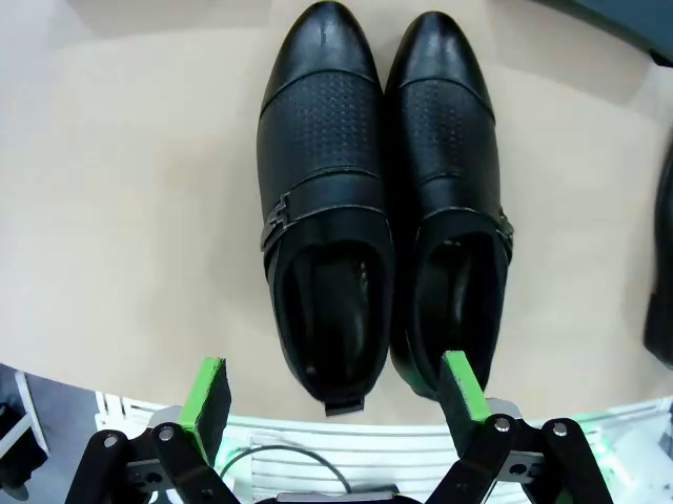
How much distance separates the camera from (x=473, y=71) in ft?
0.763

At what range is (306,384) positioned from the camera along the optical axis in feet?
0.713

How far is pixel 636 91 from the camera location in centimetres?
27.6

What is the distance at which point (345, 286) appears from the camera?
206 mm

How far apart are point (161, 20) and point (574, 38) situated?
366mm

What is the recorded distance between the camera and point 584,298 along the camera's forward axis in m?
0.312

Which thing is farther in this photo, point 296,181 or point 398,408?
point 398,408

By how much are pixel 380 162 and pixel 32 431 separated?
204.3 centimetres

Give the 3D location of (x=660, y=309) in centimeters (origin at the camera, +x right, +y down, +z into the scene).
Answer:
(34.6, 5.5, 29.7)

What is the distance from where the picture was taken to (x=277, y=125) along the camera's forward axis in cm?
22.9

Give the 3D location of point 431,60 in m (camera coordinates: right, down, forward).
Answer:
(0.064, -0.133, 0.227)

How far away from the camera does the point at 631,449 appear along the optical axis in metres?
0.463

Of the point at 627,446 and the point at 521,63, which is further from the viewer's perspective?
the point at 627,446

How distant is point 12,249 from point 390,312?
1.143 ft

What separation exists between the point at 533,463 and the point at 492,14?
32.7cm

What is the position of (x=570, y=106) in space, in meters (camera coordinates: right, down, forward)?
(0.210, -0.136, 0.277)

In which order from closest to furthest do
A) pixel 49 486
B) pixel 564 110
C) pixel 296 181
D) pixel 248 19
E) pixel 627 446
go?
pixel 296 181
pixel 248 19
pixel 564 110
pixel 627 446
pixel 49 486

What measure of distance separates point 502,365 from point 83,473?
13.05 inches

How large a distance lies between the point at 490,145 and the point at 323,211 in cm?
13.1

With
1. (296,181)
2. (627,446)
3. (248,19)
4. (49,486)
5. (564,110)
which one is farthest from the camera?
(49,486)

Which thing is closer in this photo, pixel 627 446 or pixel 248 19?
pixel 248 19

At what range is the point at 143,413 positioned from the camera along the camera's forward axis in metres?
0.453

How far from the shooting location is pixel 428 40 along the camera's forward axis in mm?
227
